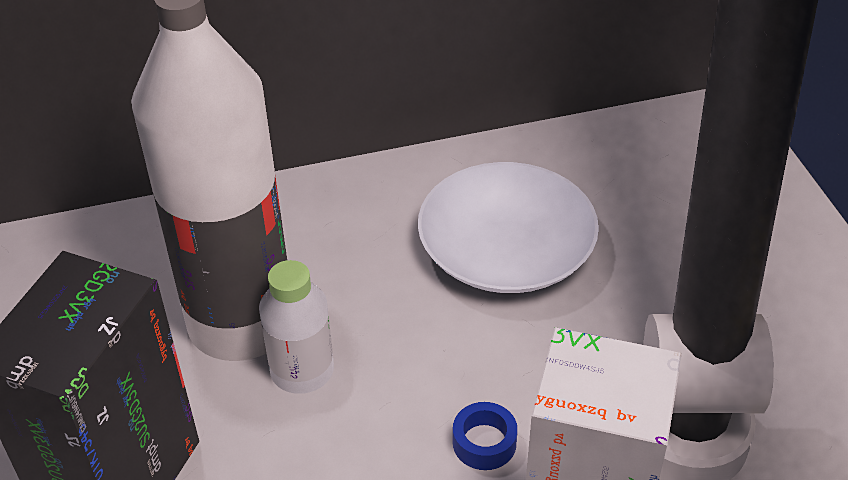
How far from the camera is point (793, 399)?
2.922 ft

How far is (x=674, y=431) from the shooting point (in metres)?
0.825

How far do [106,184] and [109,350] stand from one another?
0.359 metres

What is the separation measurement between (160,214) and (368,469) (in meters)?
0.238

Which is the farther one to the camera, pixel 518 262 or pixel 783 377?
pixel 518 262

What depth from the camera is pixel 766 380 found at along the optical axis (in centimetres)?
76.8

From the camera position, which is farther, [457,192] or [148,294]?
[457,192]

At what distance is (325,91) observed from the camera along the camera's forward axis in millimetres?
1029

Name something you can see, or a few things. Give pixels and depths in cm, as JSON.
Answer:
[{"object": "bottle", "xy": [296, 329], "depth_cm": 84.7}, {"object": "bowl", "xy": [508, 227], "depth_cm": 101.7}]

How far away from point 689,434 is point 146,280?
387 millimetres

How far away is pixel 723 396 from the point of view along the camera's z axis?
2.538ft

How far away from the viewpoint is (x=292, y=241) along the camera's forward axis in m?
1.015

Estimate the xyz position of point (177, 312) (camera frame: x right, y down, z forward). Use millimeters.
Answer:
(-203, 60, 960)

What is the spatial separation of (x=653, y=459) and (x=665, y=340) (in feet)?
0.490

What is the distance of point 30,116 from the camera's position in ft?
3.165

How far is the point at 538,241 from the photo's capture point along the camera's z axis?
1.005 metres

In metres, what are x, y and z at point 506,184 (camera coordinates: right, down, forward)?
(0.073, -0.049, 1.034)

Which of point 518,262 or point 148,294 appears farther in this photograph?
point 518,262
